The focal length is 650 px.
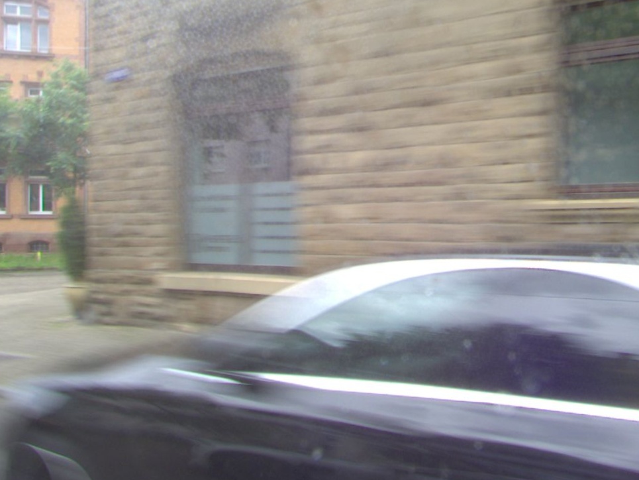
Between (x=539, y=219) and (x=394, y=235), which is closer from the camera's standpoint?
(x=539, y=219)

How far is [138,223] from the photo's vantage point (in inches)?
372

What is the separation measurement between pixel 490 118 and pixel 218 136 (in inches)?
292

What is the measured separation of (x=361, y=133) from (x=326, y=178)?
0.66 metres

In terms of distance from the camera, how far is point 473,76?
20.7ft

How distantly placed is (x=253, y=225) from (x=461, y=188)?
10.3ft

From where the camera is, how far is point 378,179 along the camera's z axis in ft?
23.0

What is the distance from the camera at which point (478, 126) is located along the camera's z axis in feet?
20.8

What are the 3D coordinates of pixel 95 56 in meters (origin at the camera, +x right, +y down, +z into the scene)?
(-3.19, -2.56, 9.90)

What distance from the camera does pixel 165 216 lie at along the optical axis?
9058mm

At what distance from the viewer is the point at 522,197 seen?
6.06 m

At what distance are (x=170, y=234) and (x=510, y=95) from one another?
4.98 metres

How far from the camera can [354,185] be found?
7227 millimetres

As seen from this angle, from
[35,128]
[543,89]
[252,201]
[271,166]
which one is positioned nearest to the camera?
[543,89]

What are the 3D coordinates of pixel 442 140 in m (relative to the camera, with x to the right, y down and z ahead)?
(1.26, -0.99, 6.57)

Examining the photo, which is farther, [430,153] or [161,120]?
[161,120]

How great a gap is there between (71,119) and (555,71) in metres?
20.0

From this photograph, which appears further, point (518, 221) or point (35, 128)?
point (35, 128)

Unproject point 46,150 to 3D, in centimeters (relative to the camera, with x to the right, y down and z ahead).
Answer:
(-944, -303, 2437)

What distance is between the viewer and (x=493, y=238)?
6.24m

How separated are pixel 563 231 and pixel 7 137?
23.0 meters

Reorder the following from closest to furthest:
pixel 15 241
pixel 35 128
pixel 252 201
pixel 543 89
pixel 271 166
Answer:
pixel 543 89
pixel 252 201
pixel 271 166
pixel 35 128
pixel 15 241

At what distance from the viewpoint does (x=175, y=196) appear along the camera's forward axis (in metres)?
9.09
